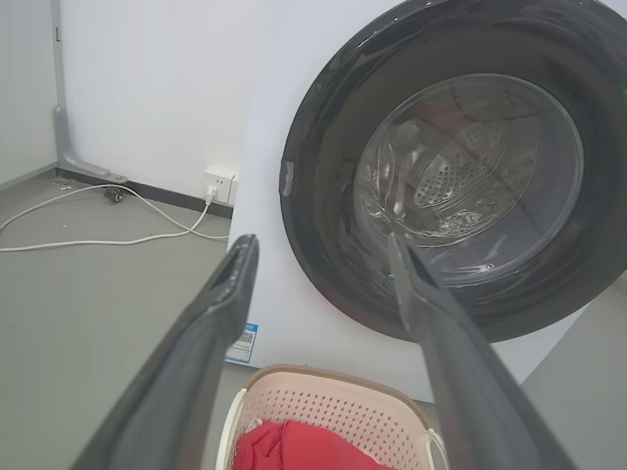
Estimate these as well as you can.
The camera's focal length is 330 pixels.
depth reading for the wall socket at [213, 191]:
46.7in.
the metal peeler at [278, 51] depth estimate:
Metal peeler not found.
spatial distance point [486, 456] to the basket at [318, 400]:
23.1in.
